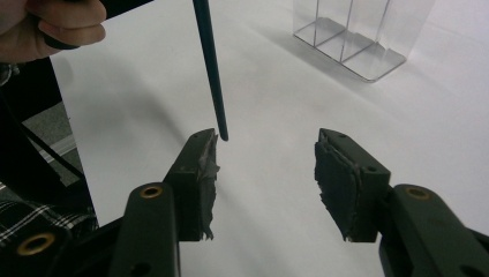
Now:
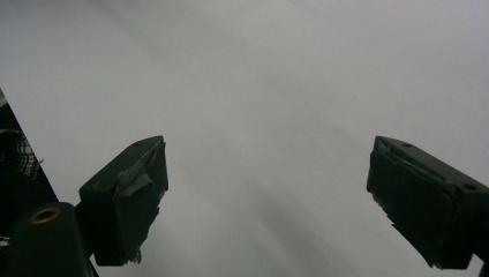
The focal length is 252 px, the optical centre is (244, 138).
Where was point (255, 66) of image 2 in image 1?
hidden
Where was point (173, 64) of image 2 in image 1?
[244, 170]
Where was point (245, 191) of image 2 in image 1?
out of view
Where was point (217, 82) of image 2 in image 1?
[290, 198]
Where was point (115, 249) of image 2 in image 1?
on the gripper
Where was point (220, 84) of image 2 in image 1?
[294, 202]
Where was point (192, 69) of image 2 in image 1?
[263, 179]
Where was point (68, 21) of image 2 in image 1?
[146, 113]
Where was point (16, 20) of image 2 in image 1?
[104, 110]
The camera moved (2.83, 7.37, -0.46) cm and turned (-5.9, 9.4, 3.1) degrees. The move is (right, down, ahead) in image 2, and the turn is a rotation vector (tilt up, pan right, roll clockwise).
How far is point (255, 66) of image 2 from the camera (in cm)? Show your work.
Match in image 1: hidden, so can't triangulate
Estimated depth ≈ 22.0 cm
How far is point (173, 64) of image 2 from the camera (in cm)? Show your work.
Match in image 1: (244, 170)
Lens distortion: small
Corrected for the turn = (244, 170) rotated by (5.9, -9.4, -3.1) degrees = (203, 145)
Disparity in y = 145 - 64 = 81 px
Pixels from centre = 145 - 138 = 7 px
Depth = (focal length × move down - pixels from centre × move ahead) / disparity = (252 × 7.37 - 7 × (-0.46)) / 81 = (1857.24 - (-3.22)) / 81 = 1860.46 / 81 = 23.0 cm
